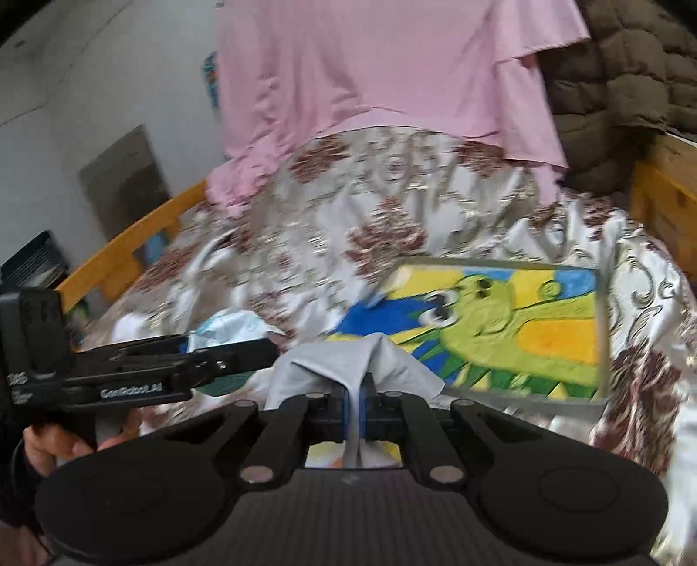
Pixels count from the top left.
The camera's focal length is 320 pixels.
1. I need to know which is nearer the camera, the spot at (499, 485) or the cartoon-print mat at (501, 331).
Closer: the spot at (499, 485)
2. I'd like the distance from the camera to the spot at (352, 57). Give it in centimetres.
It's 77.2 centimetres away.
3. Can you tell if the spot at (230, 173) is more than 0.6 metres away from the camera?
yes
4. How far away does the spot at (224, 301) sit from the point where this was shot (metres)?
0.572 metres from the camera.
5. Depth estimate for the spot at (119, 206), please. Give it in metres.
That's 1.540 metres.
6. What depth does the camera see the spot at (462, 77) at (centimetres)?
I'd say 72.8 centimetres.
